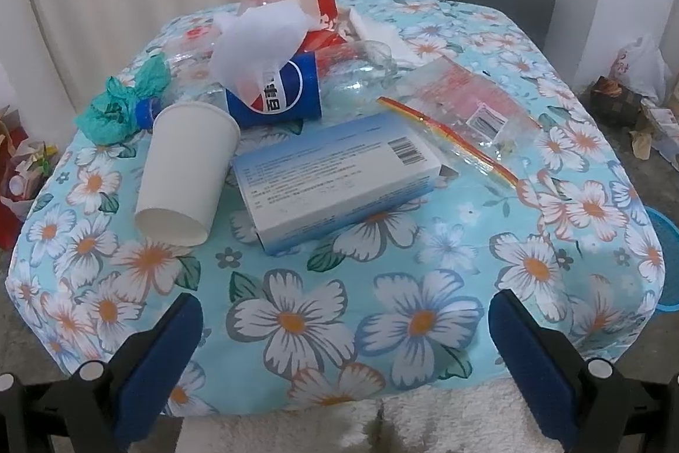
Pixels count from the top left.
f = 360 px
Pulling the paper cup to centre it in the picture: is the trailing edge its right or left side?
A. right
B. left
B. left

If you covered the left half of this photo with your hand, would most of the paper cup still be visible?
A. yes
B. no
B. no

